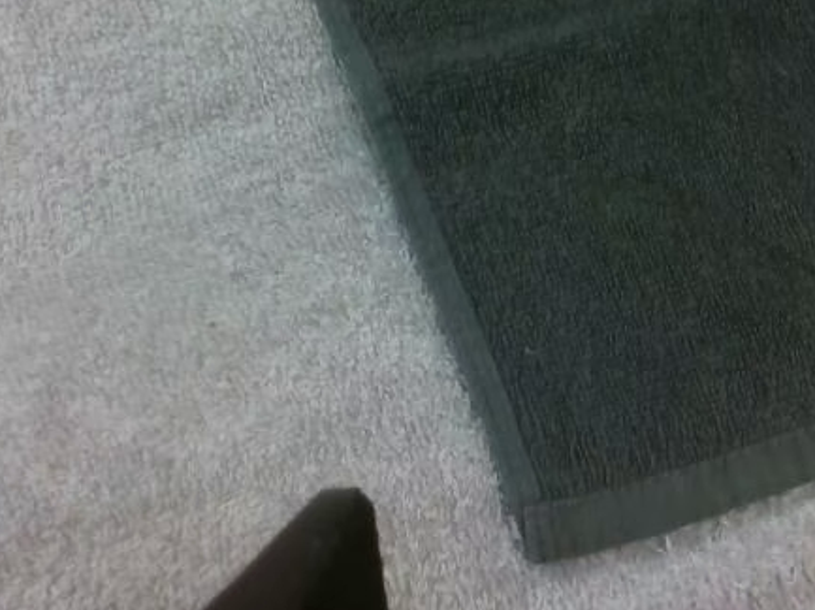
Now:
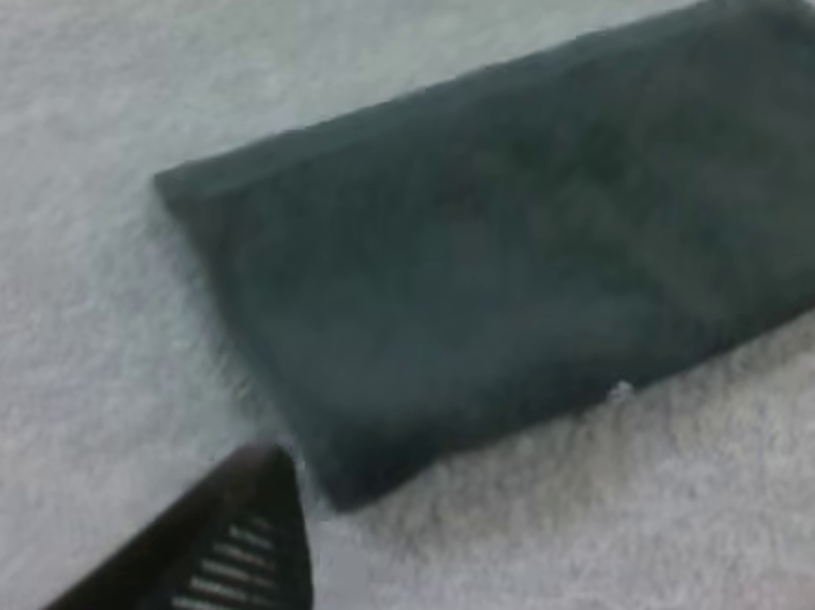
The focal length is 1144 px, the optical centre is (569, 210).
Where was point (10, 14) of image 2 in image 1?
out of view
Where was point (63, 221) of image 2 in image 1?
out of view
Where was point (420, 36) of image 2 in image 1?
out of view
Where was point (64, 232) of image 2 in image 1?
out of view
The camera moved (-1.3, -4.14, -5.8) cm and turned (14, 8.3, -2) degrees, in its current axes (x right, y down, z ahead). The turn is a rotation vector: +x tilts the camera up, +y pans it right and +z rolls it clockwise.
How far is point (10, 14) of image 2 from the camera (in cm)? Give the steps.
In image 1: out of view, so can't triangulate
Depth ≈ 38.2 cm
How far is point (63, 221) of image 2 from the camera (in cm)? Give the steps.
In image 1: out of view, so can't triangulate
Depth ≈ 35.1 cm
